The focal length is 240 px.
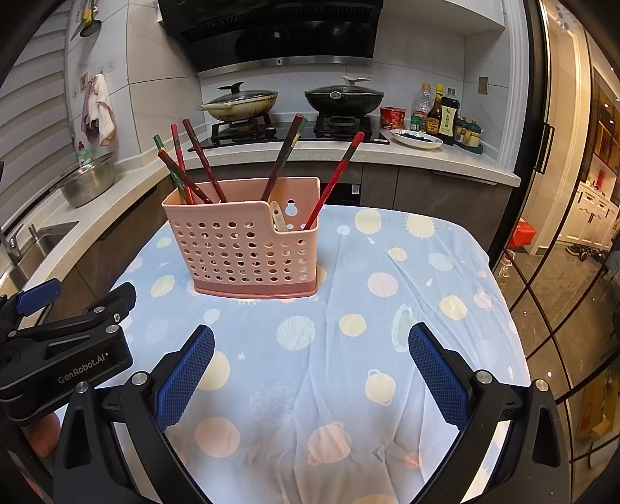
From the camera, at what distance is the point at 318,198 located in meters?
0.277

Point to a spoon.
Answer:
(277, 217)

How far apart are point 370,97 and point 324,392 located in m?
0.912

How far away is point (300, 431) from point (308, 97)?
3.272 ft

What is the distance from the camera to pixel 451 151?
76.2 centimetres

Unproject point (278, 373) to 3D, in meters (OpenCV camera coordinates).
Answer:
(-0.036, 0.123, 0.242)

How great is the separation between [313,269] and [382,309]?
0.349 ft

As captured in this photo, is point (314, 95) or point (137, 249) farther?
point (314, 95)

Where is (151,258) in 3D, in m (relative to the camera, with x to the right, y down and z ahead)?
(-0.306, -0.005, 0.387)

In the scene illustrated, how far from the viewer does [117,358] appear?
0.074 m

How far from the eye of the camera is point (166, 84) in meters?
0.696

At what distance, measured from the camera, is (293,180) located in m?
0.279

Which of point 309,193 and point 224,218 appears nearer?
point 224,218

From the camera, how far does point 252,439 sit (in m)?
0.183

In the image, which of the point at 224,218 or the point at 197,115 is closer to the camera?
the point at 224,218

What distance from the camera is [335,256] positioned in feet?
1.267

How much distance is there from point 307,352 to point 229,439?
0.437 feet

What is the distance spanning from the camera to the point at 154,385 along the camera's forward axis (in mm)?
63
